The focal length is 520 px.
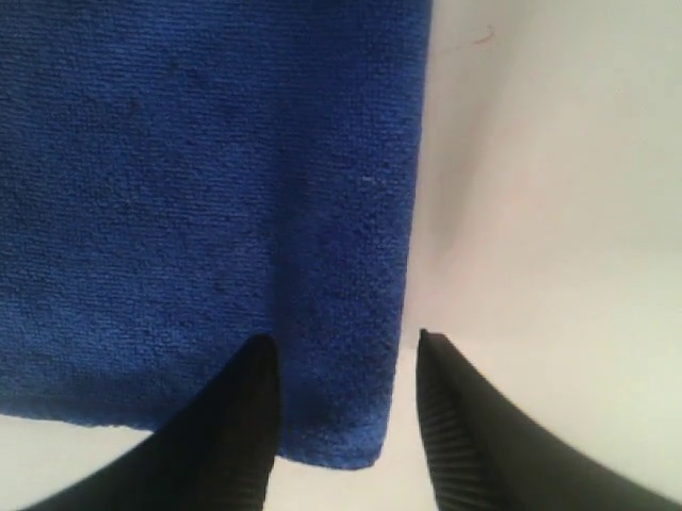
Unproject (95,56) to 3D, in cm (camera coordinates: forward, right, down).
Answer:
(12.3, -5.6, -4.1)

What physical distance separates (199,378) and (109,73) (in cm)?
7.9

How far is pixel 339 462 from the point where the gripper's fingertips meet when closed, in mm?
26

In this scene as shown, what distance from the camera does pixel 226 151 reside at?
127 mm

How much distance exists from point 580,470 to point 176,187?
10.3 centimetres

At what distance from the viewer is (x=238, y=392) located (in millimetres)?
89

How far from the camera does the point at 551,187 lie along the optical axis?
0.437 ft

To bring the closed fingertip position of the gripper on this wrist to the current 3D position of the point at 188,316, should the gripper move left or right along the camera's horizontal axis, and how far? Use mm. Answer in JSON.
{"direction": "left", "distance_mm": 41}

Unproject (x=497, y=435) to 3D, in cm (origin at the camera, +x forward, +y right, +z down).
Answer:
(7.6, 2.3, 2.9)

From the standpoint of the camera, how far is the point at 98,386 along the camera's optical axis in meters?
0.140

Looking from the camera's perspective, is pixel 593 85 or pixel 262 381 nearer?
pixel 262 381

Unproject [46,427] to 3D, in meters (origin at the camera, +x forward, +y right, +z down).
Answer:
(0.152, -0.084, 0.056)

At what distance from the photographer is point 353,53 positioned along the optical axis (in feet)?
0.394

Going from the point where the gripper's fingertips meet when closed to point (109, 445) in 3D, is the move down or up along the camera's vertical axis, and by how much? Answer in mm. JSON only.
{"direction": "down", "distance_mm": 29}

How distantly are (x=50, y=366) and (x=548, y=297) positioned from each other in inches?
5.20

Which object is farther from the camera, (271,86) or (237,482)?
(271,86)

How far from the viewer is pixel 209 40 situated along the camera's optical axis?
0.402 feet

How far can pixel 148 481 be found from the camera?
6.5 centimetres

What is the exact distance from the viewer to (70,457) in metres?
0.153

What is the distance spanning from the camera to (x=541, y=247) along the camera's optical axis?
13.6cm

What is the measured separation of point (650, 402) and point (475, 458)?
3.70 inches

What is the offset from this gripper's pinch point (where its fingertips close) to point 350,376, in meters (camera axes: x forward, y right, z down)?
(0.008, 0.001, 0.003)

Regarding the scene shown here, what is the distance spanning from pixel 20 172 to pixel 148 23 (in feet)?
0.157

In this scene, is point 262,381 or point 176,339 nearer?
point 262,381

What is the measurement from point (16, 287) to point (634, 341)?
0.160 m
